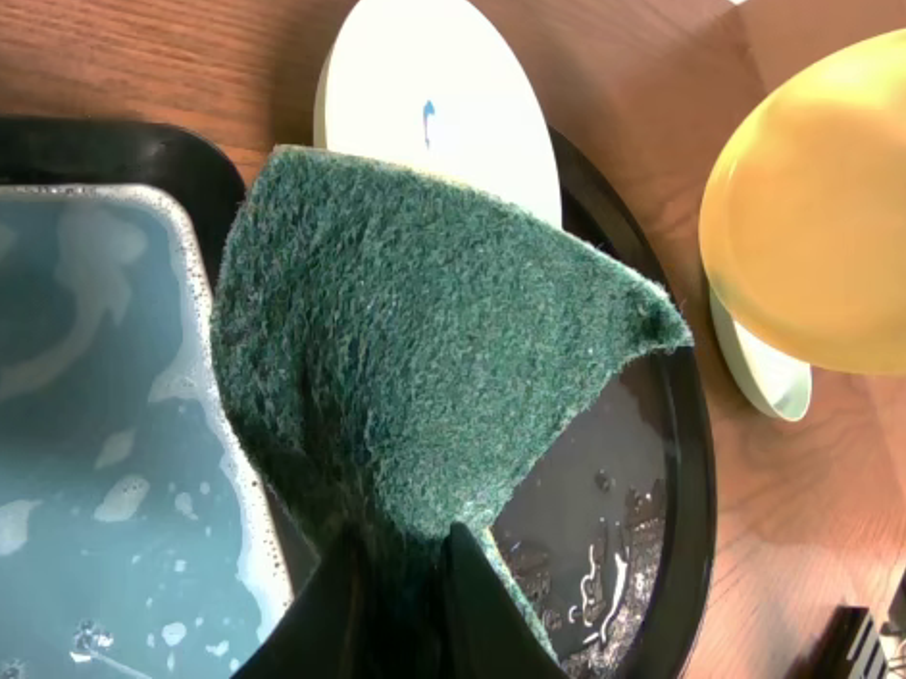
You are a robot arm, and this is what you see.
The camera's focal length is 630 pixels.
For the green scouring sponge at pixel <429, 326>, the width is 5.7 centimetres.
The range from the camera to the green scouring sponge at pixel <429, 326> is 8.8 centimetres.
